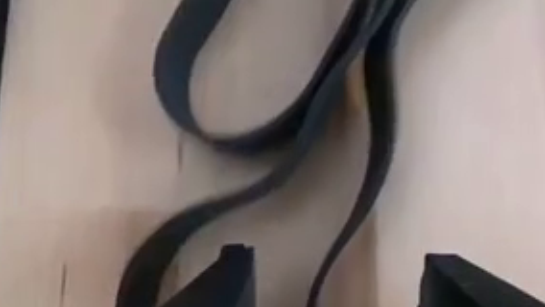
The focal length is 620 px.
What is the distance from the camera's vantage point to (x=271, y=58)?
0.466 ft

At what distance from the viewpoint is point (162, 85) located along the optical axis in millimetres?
139

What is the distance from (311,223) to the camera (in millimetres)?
131

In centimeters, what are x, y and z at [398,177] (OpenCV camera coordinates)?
(2.6, 0.5, 12.9)

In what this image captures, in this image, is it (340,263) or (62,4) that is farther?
(62,4)

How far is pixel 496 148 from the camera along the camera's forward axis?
125 millimetres

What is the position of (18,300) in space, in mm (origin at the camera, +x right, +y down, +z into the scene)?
(-58, 34, 144)

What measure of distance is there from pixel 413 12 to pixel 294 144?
3.9cm

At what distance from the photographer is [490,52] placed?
0.130 m

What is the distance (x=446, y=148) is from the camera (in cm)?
12.8

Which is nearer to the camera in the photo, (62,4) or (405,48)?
(405,48)

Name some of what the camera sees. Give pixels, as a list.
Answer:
- black band (323, 96)

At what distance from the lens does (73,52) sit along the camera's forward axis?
0.156 m

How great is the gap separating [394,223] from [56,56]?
3.66 inches

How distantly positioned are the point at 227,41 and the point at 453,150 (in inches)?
2.25

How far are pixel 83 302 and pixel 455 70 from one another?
0.096 m

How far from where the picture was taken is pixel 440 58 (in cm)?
13.2
